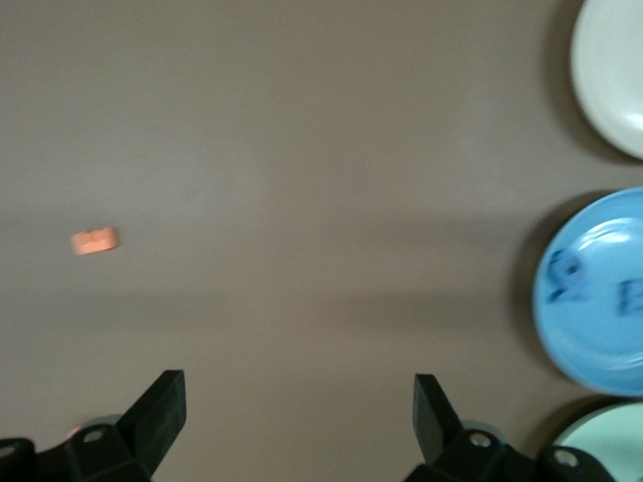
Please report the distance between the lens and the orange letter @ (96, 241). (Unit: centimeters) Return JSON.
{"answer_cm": 36.9}
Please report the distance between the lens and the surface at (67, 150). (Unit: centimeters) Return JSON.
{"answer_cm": 36.6}
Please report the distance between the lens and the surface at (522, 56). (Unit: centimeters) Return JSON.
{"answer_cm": 36.3}
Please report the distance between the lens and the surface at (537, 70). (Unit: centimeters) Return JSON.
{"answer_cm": 36.5}
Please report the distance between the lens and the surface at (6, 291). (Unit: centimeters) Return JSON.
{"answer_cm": 37.9}
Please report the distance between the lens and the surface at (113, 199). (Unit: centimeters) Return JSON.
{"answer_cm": 37.1}
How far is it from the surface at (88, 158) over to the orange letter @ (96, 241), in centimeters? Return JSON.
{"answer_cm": 8.0}
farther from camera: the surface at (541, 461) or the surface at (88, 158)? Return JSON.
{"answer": "surface at (88, 158)"}
